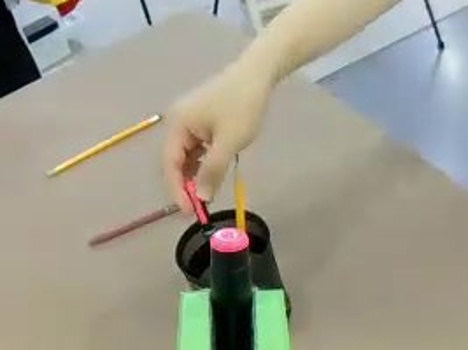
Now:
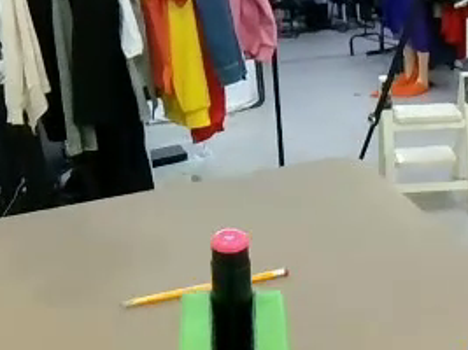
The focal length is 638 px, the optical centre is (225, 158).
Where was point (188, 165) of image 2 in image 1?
[61, 32]
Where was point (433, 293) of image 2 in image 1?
[270, 108]
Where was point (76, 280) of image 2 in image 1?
[5, 170]
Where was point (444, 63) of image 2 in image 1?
out of view
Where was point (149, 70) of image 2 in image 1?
out of view
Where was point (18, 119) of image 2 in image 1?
out of view
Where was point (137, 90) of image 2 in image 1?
out of view
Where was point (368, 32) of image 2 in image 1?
out of view
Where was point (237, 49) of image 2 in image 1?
out of view
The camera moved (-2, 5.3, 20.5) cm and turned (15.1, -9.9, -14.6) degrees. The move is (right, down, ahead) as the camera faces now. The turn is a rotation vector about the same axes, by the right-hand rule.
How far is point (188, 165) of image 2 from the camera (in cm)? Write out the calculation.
Same point in image 1: (61, 32)
Lens distortion: too large to triangulate
Depth ≈ 351.0 cm
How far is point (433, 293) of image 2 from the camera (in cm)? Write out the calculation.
Same point in image 1: (270, 108)
Lens distortion: too large to triangulate
Depth ≈ 61.2 cm
